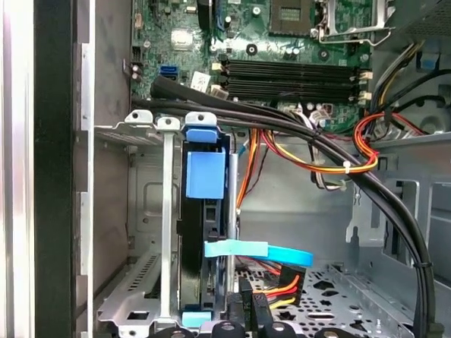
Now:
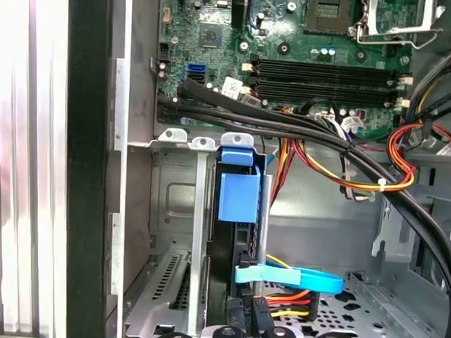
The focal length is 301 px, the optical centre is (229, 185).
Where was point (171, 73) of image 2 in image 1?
[144, 75]
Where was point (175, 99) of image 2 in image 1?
[148, 99]
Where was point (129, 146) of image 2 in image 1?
[96, 128]
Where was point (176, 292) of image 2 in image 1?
[153, 283]
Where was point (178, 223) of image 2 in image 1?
[155, 223]
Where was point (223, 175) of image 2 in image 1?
[189, 153]
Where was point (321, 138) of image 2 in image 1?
[288, 127]
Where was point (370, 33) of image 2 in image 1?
[331, 33]
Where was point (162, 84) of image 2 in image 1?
[135, 86]
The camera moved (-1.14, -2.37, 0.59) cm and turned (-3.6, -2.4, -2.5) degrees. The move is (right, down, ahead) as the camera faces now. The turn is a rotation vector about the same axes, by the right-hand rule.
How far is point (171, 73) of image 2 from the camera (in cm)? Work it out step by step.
Same point in image 1: (144, 75)
Lens distortion: small
With the camera's turn undone = (144, 75) rotated by (3.6, 2.4, 2.5) degrees = (161, 51)
Shift in y = 51 - 73 = -22 px
Pixels from centre = 51 - 185 = -134 px
Depth = (focal length * move down - pixels from centre * move ahead) / shift = (301 * (-2.37) - (-134) * 0.59) / (-22) = (-713.37 - (-79.06)) / (-22) = -634.31 / (-22) = 28.8 cm
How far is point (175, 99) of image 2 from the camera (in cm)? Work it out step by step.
Same point in image 1: (148, 99)
Lens distortion: small
With the camera's turn undone = (148, 99) rotated by (3.6, 2.4, 2.5) degrees = (164, 76)
Shift in y = 76 - 99 = -23 px
Pixels from centre = 76 - 185 = -109 px
Depth = (focal length * move down - pixels from centre * move ahead) / shift = (301 * (-2.37) - (-109) * 0.59) / (-23) = (-713.37 - (-64.31)) / (-23) = -649.06 / (-23) = 28.2 cm
